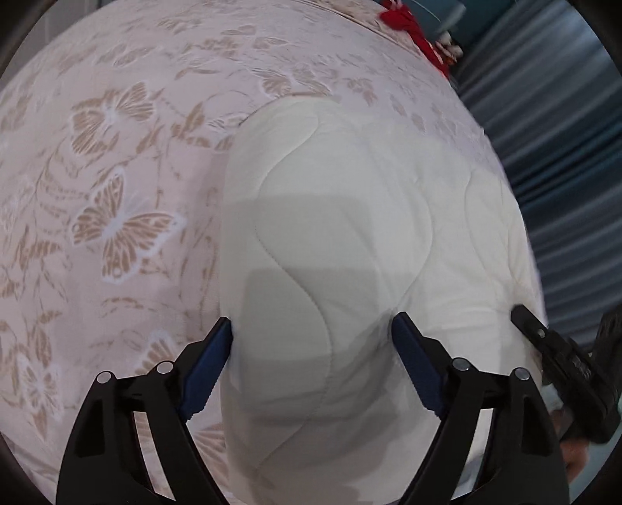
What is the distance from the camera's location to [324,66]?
1.244ft

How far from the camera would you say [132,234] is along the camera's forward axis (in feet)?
0.53

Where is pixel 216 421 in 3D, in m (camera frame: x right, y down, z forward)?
(-0.073, 0.130, 0.140)

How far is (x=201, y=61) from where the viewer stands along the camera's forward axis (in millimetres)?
257

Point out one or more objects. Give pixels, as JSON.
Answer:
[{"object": "white quilted garment", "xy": [350, 241]}, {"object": "pale butterfly-patterned cover", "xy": [109, 175]}]

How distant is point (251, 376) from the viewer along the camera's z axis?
0.10 m

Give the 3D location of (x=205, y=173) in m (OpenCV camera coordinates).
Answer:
(-0.101, -0.077, 0.207)

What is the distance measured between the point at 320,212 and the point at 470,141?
0.86 m

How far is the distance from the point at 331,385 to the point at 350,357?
0.052ft

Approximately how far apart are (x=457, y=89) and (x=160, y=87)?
2114mm

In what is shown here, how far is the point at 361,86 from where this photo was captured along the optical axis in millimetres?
406

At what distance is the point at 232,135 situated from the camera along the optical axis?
23.5 cm

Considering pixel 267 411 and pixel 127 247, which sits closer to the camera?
pixel 267 411

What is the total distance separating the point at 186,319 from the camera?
16.0cm

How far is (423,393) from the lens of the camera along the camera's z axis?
0.230 feet

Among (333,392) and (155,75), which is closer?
(333,392)

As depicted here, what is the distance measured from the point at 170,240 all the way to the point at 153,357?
0.313 ft

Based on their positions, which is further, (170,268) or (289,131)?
(170,268)
